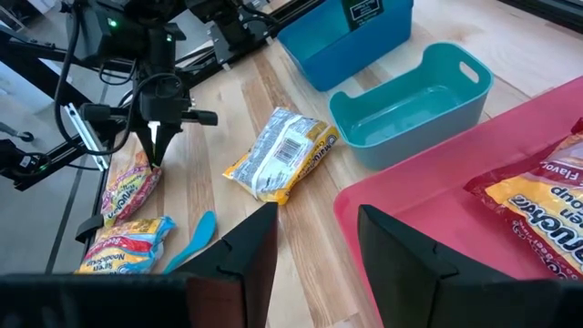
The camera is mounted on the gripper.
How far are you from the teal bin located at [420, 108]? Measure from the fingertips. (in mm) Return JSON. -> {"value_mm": 305}
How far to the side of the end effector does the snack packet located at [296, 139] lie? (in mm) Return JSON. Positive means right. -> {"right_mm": -6}
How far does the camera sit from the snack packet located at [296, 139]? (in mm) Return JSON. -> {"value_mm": 365}
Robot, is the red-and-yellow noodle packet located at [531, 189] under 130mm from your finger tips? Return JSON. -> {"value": false}
